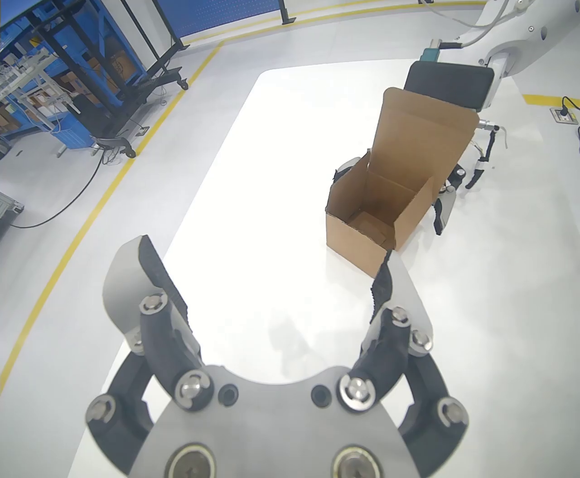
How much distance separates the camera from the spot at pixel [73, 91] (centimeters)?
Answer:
about 178.5cm
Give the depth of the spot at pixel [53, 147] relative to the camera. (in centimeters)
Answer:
about 249.6cm
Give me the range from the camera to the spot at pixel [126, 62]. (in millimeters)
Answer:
about 2201mm
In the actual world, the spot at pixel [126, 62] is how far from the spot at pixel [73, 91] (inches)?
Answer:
about 29.9in
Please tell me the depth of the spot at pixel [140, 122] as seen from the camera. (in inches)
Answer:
about 81.3in
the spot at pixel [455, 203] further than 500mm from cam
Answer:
no
